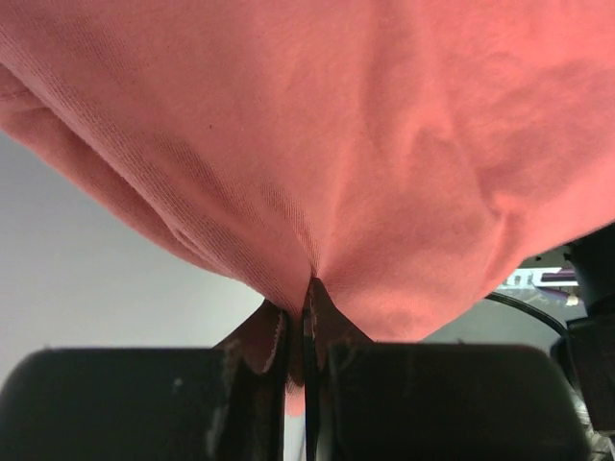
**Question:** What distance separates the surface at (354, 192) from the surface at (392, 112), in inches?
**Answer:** approx. 2.1 in

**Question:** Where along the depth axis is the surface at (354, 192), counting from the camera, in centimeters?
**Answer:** approx. 20.9 cm

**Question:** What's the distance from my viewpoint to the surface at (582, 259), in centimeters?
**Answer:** approx. 27.4 cm

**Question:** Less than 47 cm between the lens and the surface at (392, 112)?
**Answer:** yes

